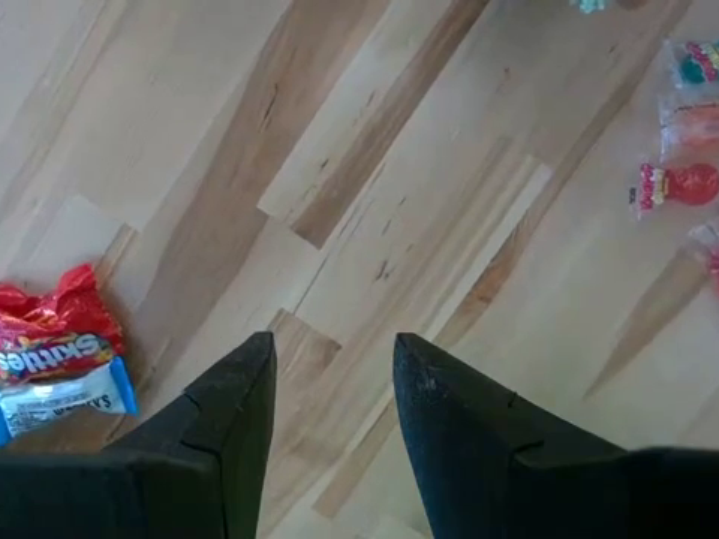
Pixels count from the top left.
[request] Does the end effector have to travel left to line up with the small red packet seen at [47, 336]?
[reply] Yes.
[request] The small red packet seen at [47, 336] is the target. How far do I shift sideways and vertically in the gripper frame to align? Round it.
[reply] Left 14 centimeters and down 6 centimeters.
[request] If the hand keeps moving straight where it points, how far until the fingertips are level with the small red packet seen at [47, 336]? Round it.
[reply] 13 centimeters.
